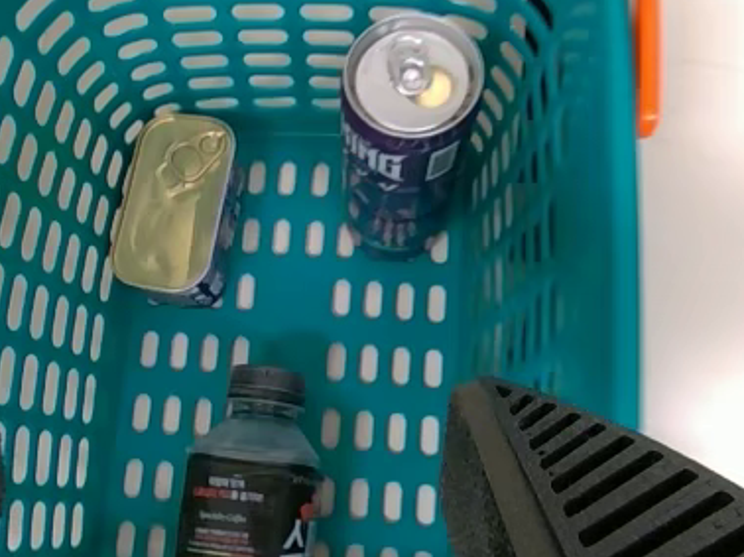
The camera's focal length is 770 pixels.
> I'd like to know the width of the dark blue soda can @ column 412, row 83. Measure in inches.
2.0 inches.
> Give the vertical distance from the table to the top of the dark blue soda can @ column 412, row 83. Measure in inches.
0.7 inches.
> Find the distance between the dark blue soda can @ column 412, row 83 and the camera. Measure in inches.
11.9 inches.
